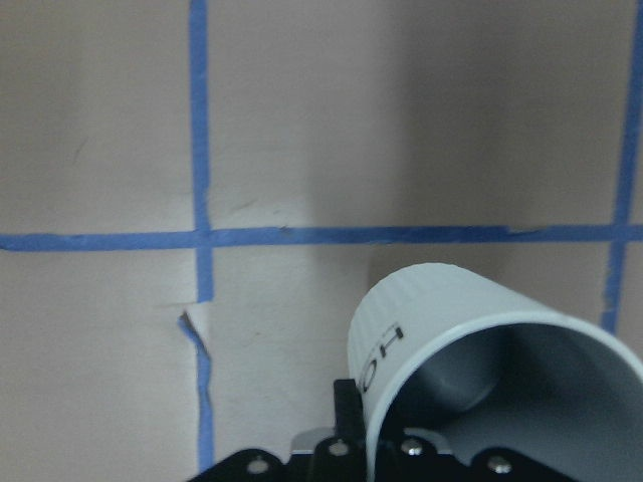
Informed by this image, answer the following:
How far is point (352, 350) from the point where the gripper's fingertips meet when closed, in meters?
0.022

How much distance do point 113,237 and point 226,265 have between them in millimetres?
62

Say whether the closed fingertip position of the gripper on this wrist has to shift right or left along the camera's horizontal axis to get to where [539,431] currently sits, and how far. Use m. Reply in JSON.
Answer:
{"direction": "right", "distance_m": 0.064}

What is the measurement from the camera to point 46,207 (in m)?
0.248

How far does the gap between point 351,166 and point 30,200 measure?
0.171 meters

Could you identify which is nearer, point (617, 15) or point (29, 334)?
point (617, 15)

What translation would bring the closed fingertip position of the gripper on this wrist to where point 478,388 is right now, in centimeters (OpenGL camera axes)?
(5.6, -0.7, -4.7)

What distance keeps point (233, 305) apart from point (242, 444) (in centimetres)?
8.3

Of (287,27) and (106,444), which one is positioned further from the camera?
(106,444)

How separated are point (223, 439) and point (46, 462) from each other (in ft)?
0.345

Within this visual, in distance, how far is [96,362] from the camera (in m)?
0.261

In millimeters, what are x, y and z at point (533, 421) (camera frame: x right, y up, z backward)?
(77, -65, -170)

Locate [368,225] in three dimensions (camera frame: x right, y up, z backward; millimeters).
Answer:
(24, 9, -250)

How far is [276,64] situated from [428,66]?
78mm

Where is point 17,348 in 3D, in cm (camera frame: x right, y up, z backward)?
(-17.1, -5.9, -26.0)

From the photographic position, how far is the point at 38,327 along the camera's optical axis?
25.8 cm

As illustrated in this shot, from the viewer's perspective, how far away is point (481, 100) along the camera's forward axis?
0.242 m

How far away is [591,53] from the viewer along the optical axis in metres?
0.239

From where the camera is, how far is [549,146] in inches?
9.67

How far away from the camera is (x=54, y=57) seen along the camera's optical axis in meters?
0.236

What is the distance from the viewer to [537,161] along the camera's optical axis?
0.809 ft

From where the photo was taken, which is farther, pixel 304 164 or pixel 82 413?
pixel 82 413

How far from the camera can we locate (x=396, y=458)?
0.109 metres

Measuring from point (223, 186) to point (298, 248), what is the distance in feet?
0.170

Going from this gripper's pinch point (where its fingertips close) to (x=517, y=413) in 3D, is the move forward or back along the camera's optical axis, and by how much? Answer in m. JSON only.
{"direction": "forward", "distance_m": 0.019}
